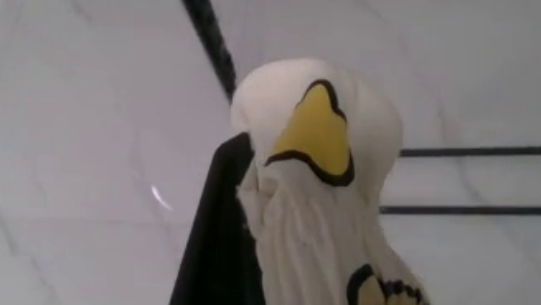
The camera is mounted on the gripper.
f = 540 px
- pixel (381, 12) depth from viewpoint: 1466 millimeters
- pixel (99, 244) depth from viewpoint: 1296 millimeters
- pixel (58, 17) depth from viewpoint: 1638 millimeters
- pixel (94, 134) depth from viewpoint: 1436 millimeters
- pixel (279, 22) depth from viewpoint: 1503 millimeters
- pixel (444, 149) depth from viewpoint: 1274 millimeters
